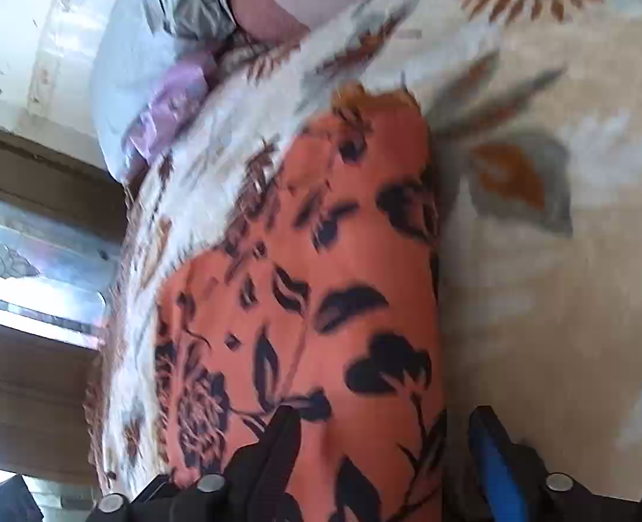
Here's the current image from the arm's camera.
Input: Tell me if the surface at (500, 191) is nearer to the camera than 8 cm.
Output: no
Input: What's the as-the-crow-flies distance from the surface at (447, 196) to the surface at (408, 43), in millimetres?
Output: 149 mm
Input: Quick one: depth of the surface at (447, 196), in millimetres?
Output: 148 mm
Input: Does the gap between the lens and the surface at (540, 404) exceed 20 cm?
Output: no
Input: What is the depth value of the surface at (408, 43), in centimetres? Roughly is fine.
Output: 22 cm
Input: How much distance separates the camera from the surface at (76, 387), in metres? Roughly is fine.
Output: 0.84 m
